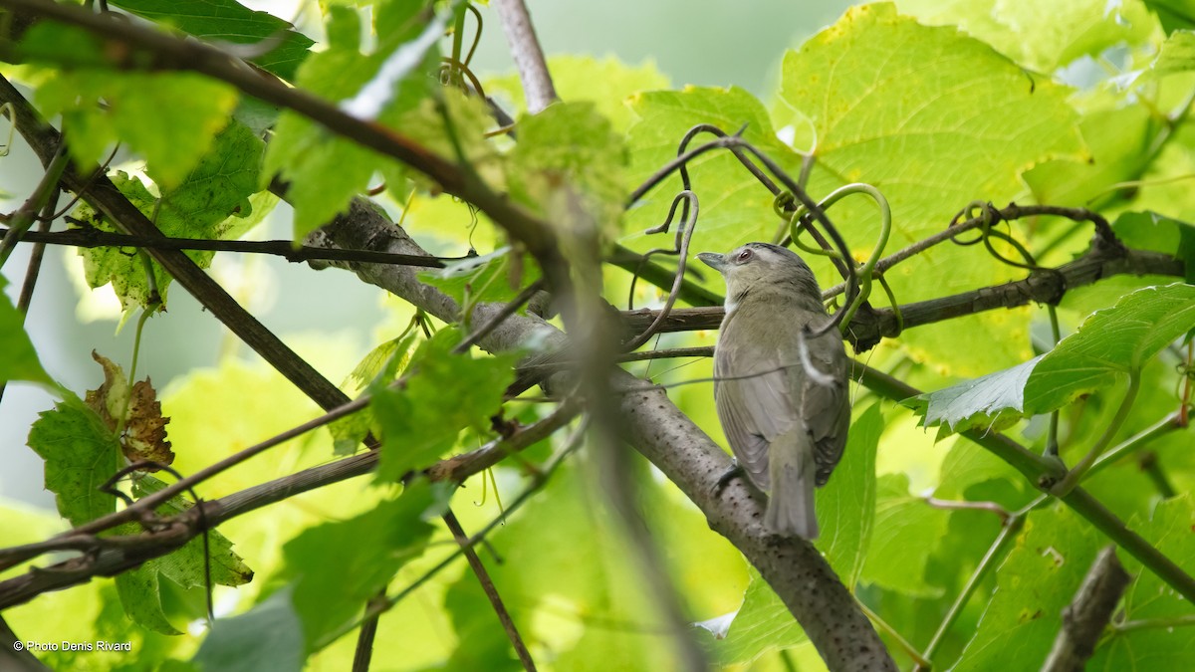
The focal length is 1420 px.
1. Is the grape leaf at (181, 213) nearer the camera than point (444, 416), or is it the reverse?
Point (444, 416)
2. From where this photo was taken, how far away is the small gray bird at (778, 381), in cm?
60.0 cm
3. What is the distance between the camera and the green leaf at (833, 543), in cm?
57.1 cm
4. Find the distance between point (893, 75) and the camera. Measure in cm.
67.5 cm
